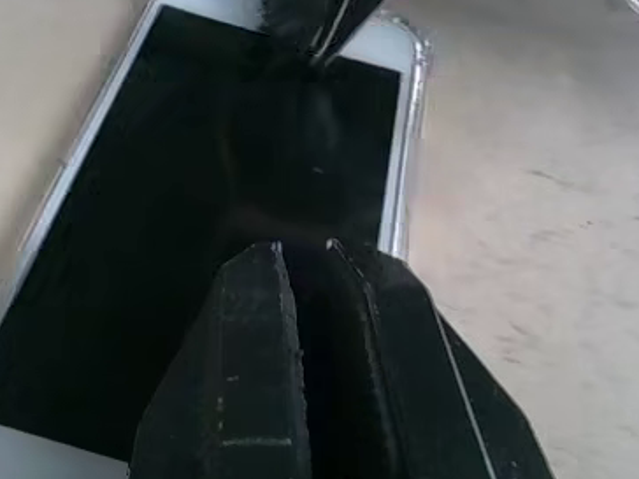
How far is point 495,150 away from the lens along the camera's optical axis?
140 mm

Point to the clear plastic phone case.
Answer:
(420,81)

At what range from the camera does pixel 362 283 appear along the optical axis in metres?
0.079

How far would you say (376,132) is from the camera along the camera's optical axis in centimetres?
12.9

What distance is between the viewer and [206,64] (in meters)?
0.129

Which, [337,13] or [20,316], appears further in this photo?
[337,13]

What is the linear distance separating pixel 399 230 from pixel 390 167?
0.013 metres

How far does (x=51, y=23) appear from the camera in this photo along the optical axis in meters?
0.131

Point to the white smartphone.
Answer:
(204,223)

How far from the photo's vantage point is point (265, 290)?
8.2 centimetres

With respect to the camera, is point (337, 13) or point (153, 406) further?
point (337, 13)

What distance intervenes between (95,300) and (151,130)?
34 mm

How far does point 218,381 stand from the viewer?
0.211 ft

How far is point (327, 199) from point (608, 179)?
0.199ft

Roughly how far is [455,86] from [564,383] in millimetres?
65

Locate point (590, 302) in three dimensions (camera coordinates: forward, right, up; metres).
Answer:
(0.124, 0.046, -0.011)

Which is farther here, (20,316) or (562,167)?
(562,167)

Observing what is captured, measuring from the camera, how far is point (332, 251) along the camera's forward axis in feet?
0.317

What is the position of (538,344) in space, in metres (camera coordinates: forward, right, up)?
(0.116, 0.035, -0.017)
